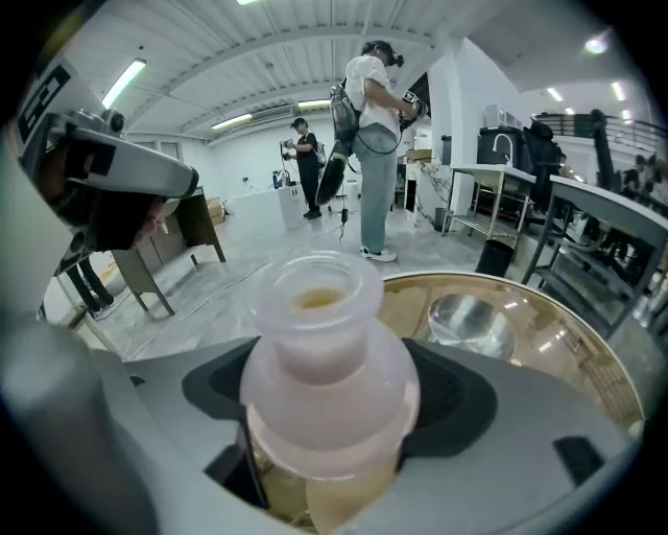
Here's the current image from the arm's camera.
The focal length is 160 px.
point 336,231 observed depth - 1.9 metres
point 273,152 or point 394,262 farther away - Point 273,152
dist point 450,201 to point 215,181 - 6.4 metres
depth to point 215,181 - 4.3 metres
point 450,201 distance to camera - 1.4 metres
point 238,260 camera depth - 1.4 metres
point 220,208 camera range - 3.4 metres
